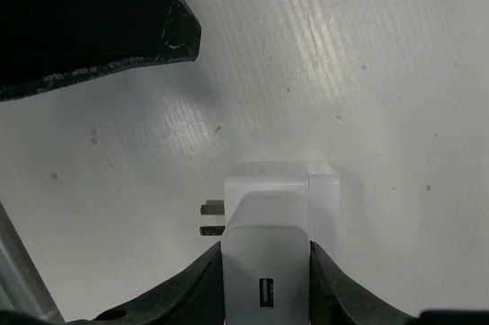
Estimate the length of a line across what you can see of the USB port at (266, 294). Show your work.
Physical size ≈ 1.1 cm
Opposite edges: (266, 278), (266, 307)
Size in pixels = 307 - 278 = 29 px
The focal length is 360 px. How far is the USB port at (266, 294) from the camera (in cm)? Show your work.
Depth = focal length * physical size / size in pixels = 360 * 1.1 / 29 = 13.7 cm
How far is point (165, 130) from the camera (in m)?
0.23
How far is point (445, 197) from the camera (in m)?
0.23
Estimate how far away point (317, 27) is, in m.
0.21
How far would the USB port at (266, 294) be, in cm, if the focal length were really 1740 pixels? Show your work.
Depth = focal length * physical size / size in pixels = 1740 * 1.1 / 29 = 66.0 cm
